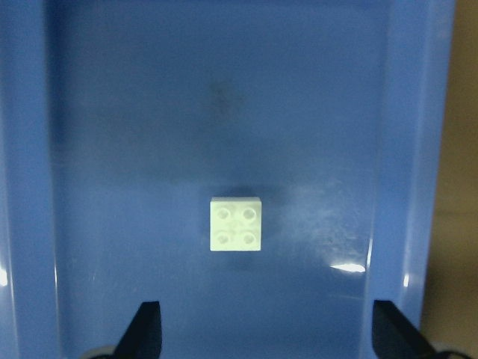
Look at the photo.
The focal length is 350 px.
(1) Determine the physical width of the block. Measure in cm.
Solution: 3.4 centimetres.
